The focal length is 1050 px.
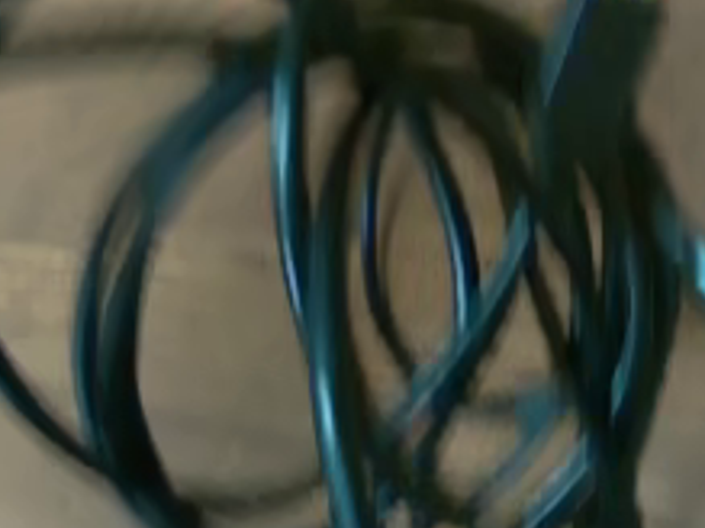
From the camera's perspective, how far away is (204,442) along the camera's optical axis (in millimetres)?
404

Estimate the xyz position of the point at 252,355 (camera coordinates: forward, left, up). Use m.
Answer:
(0.393, 0.038, -0.035)

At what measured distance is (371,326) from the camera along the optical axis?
1.146 feet

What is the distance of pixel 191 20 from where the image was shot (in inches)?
18.61

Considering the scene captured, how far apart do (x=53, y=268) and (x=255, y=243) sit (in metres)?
0.163

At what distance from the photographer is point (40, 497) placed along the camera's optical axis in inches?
19.16

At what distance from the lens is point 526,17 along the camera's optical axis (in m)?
0.330

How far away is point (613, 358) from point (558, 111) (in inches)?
1.74

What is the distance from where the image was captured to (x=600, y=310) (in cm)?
17.6

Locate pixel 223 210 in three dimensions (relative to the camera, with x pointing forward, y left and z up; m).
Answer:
(0.426, 0.053, 0.021)

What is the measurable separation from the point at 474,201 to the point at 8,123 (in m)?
0.369

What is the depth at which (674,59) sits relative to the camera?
288 mm

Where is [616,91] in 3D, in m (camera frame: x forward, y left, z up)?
(0.166, -0.041, 0.027)

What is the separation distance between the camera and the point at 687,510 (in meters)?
0.258

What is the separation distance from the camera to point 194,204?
44.3cm
